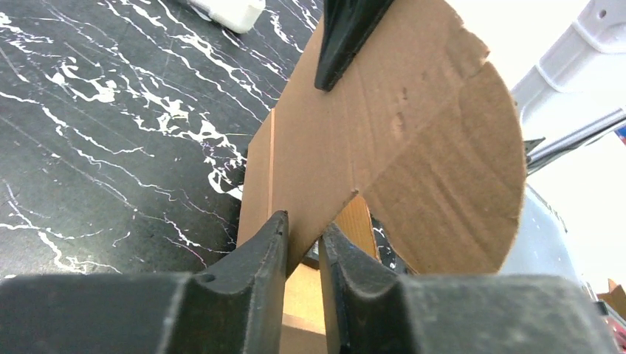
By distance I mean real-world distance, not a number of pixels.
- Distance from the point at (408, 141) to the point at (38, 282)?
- Around 80 millimetres.
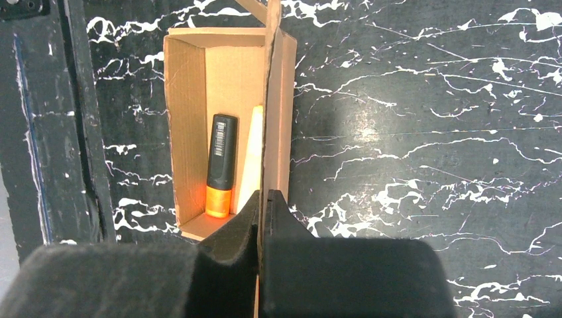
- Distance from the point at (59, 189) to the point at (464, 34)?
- Around 479 millimetres.
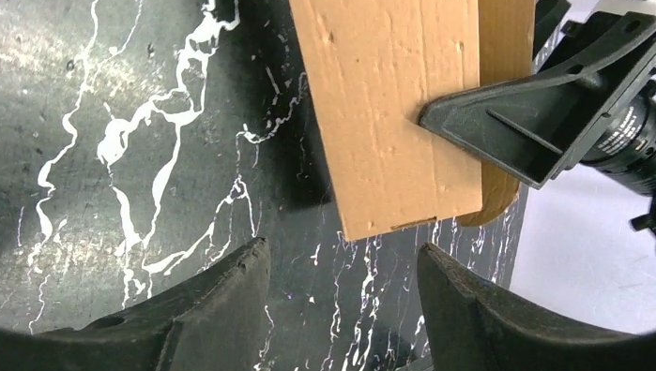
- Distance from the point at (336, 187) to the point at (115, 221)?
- Around 112 millimetres.
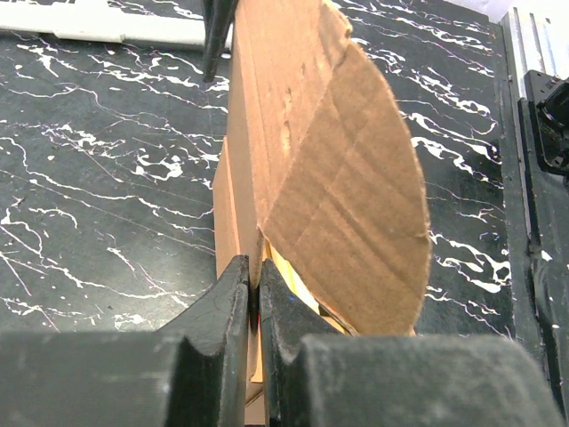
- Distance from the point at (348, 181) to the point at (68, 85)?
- Around 384 millimetres.
